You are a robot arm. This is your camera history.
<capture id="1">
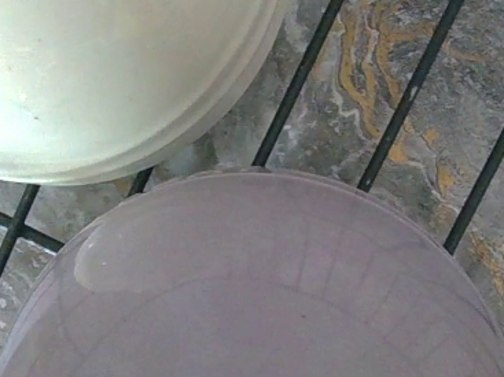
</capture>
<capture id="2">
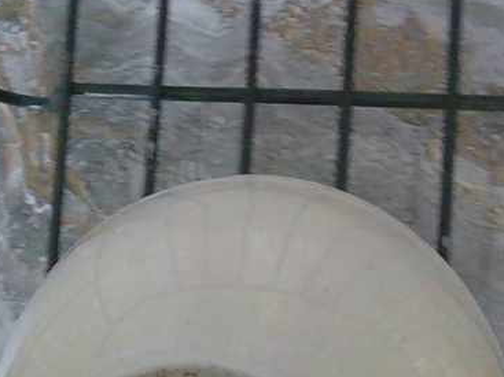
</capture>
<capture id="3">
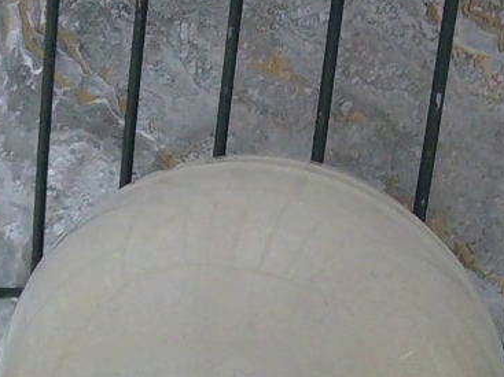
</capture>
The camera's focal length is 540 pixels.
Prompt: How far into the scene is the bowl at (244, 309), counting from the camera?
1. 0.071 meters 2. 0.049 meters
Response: 1.

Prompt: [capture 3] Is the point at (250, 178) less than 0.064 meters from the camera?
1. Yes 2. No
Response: 2.

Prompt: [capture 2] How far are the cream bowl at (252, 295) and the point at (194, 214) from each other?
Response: 0.018 meters

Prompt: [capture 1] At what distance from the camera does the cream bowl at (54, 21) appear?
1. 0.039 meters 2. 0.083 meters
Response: 2.

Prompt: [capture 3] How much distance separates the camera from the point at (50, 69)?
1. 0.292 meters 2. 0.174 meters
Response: 2.

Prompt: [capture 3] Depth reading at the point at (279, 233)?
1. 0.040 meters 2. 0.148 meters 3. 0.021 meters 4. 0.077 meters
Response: 4.

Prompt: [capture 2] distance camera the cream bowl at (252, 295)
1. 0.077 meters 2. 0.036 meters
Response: 1.

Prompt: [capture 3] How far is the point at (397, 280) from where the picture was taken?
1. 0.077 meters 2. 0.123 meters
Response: 1.

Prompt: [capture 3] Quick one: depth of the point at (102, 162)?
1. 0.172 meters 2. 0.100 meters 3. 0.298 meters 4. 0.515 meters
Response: 1.

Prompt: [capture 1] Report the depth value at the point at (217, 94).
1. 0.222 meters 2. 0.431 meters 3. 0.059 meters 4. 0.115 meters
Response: 4.

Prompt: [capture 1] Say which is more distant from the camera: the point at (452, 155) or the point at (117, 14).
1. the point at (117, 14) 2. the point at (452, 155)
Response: 2.

